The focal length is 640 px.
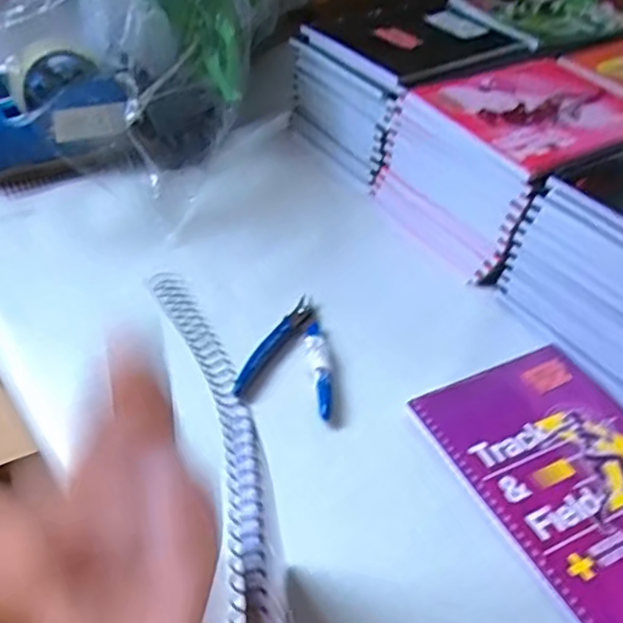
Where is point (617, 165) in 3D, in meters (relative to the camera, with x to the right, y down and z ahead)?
(0.244, -0.116, 0.520)

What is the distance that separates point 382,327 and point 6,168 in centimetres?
39.2

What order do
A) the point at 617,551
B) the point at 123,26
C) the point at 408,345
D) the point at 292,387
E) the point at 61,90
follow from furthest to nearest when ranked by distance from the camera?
1. the point at 123,26
2. the point at 61,90
3. the point at 408,345
4. the point at 292,387
5. the point at 617,551

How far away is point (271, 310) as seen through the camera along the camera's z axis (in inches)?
20.65

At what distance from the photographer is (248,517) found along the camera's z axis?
0.223 m

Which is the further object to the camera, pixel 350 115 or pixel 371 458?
pixel 350 115

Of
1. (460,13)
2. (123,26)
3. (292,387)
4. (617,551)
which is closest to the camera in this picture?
(617,551)

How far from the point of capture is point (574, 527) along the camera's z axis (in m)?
0.389

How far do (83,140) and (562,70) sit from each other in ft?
1.580

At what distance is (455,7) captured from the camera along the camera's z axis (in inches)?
29.70

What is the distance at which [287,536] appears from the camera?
14.91 inches

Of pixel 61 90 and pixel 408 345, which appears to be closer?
pixel 408 345

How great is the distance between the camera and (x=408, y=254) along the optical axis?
23.96 inches

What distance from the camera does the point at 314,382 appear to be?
18.10 inches

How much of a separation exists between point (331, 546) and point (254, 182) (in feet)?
1.323

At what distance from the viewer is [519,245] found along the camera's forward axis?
1.727 ft

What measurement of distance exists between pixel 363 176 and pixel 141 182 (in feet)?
0.733

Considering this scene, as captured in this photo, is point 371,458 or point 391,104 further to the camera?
point 391,104

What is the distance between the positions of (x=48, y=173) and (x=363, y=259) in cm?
32.0

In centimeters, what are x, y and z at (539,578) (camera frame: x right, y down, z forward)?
(13.3, 15.6, 36.6)

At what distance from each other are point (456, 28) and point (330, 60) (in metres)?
0.162

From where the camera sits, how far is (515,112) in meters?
0.580

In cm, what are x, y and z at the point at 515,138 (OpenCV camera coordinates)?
(16.9, -14.3, 54.2)
